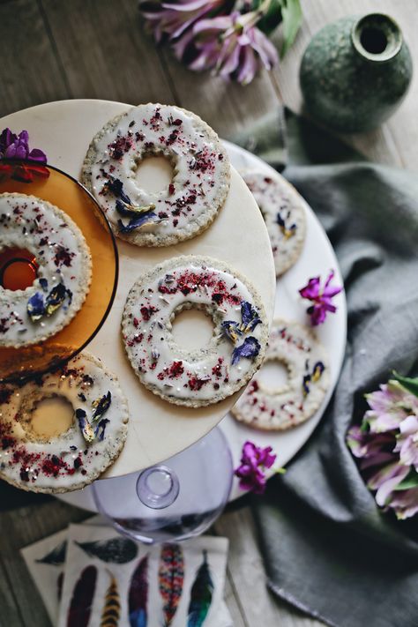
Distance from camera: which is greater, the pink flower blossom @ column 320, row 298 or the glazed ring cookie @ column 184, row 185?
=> Looks like the pink flower blossom.
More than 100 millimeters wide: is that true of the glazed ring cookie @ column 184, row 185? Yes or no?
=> no
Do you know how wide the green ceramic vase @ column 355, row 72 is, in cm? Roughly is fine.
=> Probably around 8 centimeters.
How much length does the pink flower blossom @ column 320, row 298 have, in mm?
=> Estimated 39 millimeters.
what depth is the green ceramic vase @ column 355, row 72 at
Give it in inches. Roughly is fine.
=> 28 inches, roughly.
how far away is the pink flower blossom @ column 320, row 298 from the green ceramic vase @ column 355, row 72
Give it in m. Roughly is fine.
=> roughly 0.15 meters
